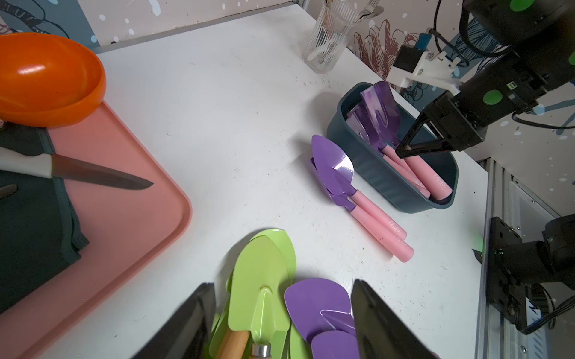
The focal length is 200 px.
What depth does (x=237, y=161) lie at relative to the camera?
30.7 cm

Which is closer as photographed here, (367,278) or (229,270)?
(229,270)

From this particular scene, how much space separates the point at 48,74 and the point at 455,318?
637mm

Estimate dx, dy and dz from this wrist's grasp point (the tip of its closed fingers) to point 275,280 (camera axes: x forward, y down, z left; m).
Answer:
(0.138, 0.064, 0.009)

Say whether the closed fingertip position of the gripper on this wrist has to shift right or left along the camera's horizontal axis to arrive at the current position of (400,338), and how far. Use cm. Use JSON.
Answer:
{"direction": "right", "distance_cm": 3.6}

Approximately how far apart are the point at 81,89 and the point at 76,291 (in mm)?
219

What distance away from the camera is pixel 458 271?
35.6 centimetres

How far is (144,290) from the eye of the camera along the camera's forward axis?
206 mm

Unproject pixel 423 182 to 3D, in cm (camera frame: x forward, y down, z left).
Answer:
(35.1, 1.1, -24.4)

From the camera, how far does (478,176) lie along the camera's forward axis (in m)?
0.51

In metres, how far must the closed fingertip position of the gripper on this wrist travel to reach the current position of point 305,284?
0.16

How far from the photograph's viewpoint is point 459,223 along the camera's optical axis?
0.41 metres

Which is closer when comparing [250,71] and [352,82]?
[250,71]

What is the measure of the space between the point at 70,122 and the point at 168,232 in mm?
163

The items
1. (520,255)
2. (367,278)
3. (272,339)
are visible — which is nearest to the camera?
(272,339)

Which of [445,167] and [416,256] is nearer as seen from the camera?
[416,256]

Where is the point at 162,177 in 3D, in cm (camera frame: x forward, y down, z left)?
(25.6, 0.3, 15.3)

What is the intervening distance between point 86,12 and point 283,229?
1.430ft

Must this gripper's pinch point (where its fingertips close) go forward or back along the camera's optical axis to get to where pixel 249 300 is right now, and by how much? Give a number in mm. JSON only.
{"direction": "forward", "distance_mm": 116}

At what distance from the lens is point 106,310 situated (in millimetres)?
191

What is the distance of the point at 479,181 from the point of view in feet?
1.66

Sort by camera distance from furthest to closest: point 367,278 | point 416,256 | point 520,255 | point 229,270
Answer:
point 520,255
point 416,256
point 367,278
point 229,270

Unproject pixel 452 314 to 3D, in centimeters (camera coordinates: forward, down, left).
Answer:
(31.3, 20.2, -26.2)

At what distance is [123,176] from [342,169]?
1.009ft

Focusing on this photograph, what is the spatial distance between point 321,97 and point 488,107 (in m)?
0.28

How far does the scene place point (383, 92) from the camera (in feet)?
1.10

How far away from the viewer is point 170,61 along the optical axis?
353mm
